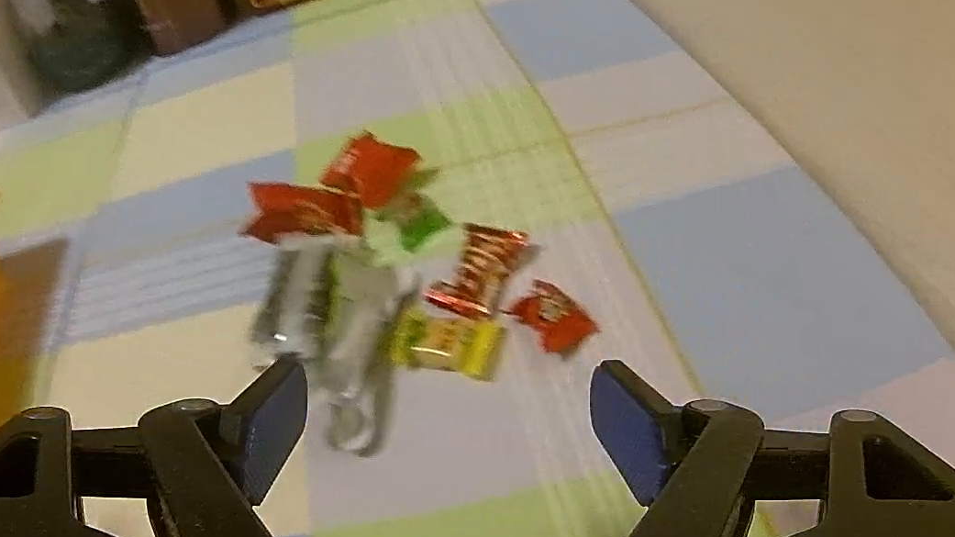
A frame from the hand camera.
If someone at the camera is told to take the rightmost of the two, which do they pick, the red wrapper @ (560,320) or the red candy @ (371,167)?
The red wrapper.
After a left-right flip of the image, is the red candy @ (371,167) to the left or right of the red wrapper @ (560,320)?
Right.
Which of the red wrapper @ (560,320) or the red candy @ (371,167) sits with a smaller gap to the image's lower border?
The red wrapper.
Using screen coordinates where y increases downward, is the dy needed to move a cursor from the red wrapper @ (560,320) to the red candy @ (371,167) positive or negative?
Negative.
